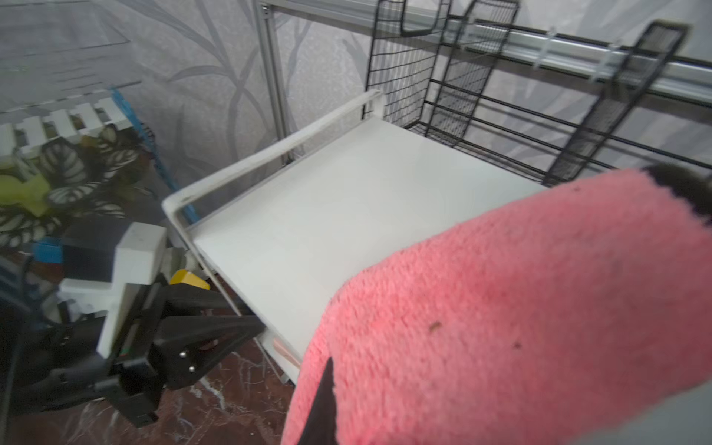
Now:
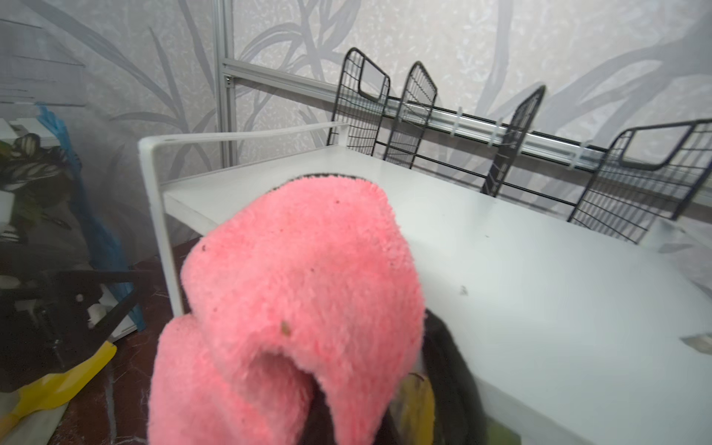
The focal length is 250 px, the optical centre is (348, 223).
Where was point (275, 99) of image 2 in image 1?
[316, 27]
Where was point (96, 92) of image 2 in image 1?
[149, 56]
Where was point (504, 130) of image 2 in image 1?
[622, 57]
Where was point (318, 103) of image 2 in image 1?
[362, 29]
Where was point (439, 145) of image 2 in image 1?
[518, 76]
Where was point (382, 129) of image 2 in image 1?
[439, 59]
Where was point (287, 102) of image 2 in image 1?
[329, 30]
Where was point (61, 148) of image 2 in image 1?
[134, 128]
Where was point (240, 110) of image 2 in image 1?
[281, 44]
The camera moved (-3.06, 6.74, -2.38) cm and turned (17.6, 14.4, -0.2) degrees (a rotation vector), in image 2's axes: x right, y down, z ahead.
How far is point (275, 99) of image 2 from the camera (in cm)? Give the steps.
Match in image 1: (316, 27)
Lens distortion: small, but non-square pixels can throw off triangulation
Depth ≈ 60.2 cm
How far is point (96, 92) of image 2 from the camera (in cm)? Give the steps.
Match in image 1: (149, 56)
Lens distortion: small, but non-square pixels can throw off triangulation
Depth ≈ 45.7 cm
